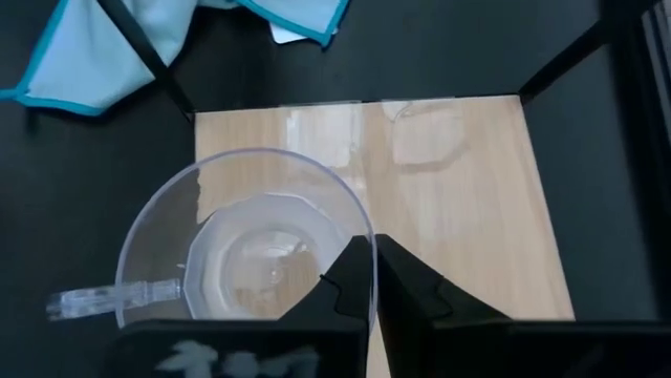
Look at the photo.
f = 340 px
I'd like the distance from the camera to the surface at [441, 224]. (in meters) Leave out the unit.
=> 0.191
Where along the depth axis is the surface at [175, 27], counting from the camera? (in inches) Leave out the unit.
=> 9.3
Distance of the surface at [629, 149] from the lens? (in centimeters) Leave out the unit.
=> 26.5
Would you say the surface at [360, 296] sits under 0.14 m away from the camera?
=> Yes
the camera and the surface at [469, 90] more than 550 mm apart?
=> No
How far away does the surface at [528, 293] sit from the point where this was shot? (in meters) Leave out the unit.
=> 0.184
